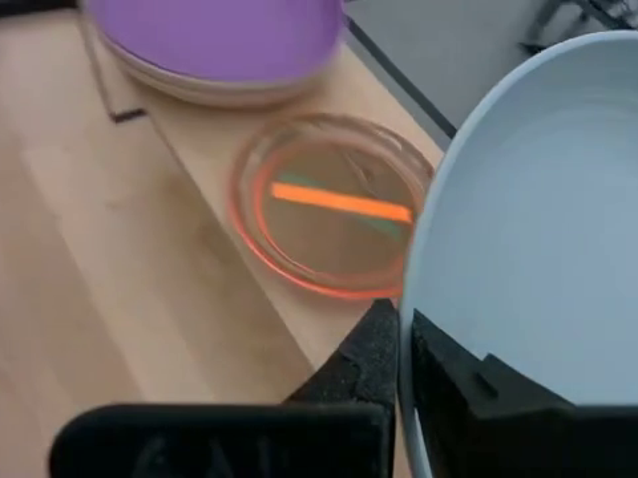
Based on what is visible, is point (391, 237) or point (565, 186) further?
point (391, 237)

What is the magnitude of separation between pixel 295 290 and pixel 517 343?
0.158m

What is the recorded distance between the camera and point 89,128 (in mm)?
489

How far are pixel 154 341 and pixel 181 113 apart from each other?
19.6 centimetres

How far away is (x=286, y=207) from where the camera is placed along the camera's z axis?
29.6 centimetres

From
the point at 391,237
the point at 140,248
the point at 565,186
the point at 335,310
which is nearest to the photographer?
the point at 565,186

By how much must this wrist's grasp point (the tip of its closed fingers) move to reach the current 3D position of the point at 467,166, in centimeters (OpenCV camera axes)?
(2.5, -4.1, 1.6)

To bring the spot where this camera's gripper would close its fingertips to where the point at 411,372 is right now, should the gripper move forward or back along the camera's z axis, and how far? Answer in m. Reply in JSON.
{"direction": "back", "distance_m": 0.019}

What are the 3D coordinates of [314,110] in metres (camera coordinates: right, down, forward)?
(-0.003, -0.106, 0.356)

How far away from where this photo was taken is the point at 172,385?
36.8cm

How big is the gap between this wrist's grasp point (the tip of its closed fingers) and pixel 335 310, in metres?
0.163

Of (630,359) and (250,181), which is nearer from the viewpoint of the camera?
(630,359)

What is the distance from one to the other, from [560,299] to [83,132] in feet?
1.648

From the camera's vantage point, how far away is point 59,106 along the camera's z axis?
1.628 feet

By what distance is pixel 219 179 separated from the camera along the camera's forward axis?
306 mm

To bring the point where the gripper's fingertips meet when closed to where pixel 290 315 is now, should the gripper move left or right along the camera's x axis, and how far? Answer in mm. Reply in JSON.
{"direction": "left", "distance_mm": 36}

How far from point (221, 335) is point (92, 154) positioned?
0.804 ft

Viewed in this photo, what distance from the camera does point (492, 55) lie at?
2.323 meters

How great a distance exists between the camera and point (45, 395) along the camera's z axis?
0.349 m

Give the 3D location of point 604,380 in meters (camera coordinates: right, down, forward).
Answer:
(0.099, 0.049, 0.140)

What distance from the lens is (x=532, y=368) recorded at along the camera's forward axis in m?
0.134

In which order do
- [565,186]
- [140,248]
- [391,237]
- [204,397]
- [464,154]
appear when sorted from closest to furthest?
1. [464,154]
2. [565,186]
3. [391,237]
4. [204,397]
5. [140,248]

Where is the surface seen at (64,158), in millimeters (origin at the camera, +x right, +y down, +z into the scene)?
(-263, -83, 464)

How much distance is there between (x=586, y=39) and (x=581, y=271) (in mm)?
75

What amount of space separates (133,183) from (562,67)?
0.431 m

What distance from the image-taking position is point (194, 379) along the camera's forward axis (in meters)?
0.374

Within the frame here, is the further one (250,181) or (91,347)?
(91,347)
